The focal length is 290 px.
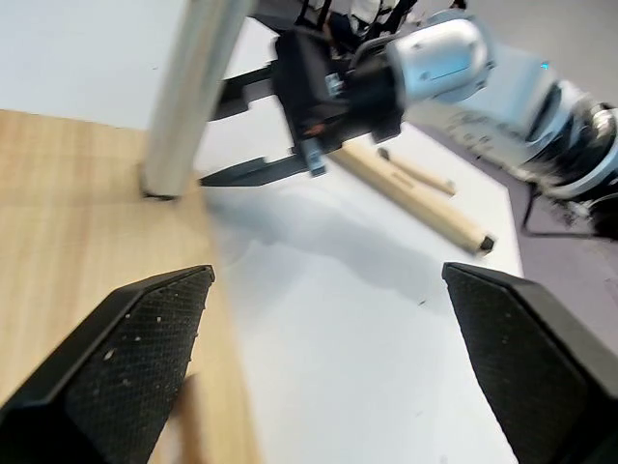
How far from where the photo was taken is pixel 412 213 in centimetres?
34.1

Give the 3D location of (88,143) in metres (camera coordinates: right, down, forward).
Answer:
(-0.145, -0.068, 0.183)

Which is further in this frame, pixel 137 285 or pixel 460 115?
pixel 460 115

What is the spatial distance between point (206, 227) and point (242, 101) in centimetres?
9.8

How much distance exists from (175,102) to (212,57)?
0.102 feet

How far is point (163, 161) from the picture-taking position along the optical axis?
0.566ft

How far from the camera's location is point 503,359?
0.067 m

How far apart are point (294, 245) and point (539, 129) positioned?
196 millimetres

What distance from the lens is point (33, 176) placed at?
157mm

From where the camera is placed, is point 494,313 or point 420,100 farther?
point 420,100

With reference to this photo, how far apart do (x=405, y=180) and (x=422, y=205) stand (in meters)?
0.037

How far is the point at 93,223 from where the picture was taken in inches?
6.10

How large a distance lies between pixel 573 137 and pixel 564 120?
17 millimetres

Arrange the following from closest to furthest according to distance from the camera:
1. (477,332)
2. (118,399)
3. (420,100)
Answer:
(118,399) → (477,332) → (420,100)

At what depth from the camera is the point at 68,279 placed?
5.31 inches

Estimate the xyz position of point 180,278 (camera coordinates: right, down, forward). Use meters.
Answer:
(-0.039, 0.007, 0.082)

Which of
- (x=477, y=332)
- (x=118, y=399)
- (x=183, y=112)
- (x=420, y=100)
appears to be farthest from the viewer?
(x=420, y=100)

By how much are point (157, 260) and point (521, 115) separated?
252 mm

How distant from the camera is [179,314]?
8.0 cm

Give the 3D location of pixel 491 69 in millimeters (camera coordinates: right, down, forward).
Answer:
(116, -122, 196)

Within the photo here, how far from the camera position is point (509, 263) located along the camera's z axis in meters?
0.369

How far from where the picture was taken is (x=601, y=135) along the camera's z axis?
212mm

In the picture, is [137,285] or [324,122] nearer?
[137,285]
